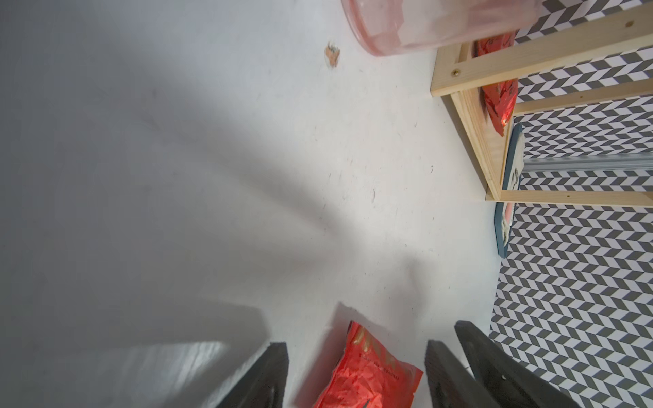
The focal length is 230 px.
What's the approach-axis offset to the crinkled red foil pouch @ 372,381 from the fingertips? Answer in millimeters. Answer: ~24 mm
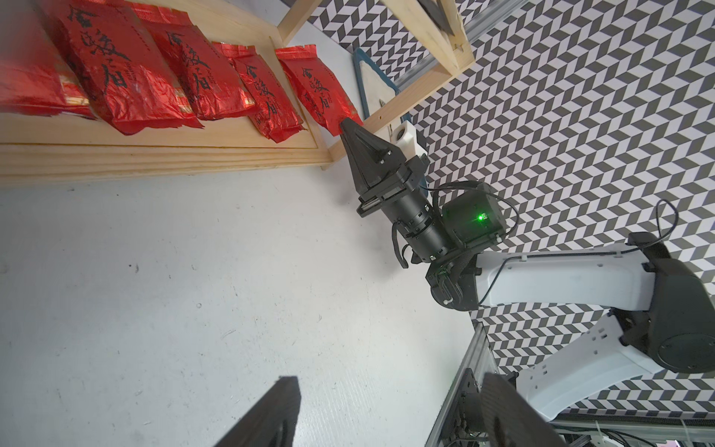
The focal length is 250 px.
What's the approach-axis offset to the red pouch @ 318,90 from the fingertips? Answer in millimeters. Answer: ~275 mm
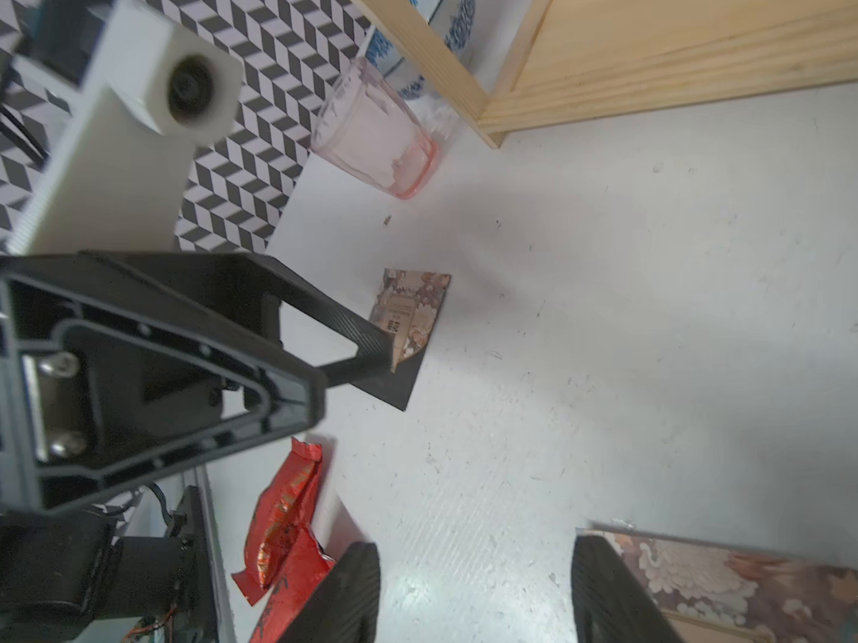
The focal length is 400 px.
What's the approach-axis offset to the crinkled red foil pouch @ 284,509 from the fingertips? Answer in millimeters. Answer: ~116 mm
